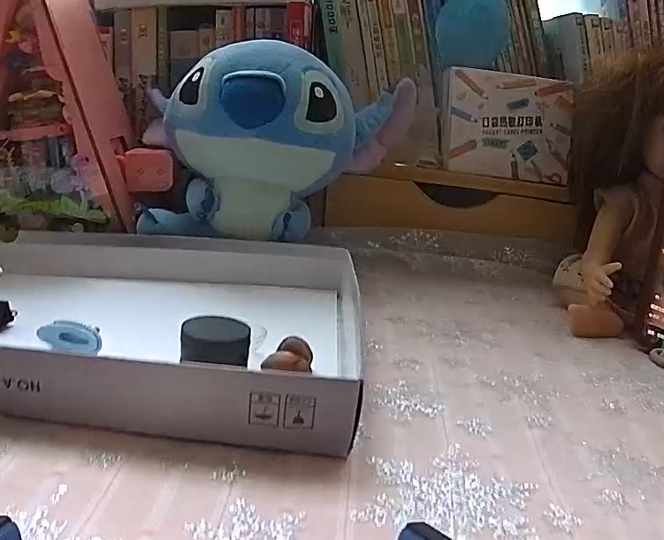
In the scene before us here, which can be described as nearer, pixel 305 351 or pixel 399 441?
pixel 399 441

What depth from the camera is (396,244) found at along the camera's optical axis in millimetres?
581

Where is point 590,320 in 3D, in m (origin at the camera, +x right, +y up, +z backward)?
(0.190, -0.031, -0.456)

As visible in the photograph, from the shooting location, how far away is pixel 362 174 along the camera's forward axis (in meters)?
0.593

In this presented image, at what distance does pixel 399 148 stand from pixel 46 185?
30.8cm

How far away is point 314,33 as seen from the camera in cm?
60.0

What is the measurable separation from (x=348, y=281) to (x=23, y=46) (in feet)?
1.048

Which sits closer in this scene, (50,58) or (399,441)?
(399,441)

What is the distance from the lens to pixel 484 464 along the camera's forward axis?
273mm

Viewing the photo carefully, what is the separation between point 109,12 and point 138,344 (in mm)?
397

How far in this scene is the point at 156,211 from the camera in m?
0.491

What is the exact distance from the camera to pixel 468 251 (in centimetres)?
58.1

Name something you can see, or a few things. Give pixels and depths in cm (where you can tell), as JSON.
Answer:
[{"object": "shallow grey box tray", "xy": [82, 393], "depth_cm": 25.7}, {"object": "black cylinder", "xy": [216, 340], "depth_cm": 30.0}, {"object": "light blue ring", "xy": [72, 336]}]

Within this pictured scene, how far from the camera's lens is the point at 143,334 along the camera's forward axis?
37.2 centimetres

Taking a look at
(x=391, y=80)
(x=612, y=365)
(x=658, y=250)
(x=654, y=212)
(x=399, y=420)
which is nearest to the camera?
(x=399, y=420)

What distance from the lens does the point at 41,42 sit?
0.460m

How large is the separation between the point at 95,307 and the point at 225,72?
0.661 feet

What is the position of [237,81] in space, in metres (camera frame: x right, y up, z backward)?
(-0.065, 0.139, -0.469)
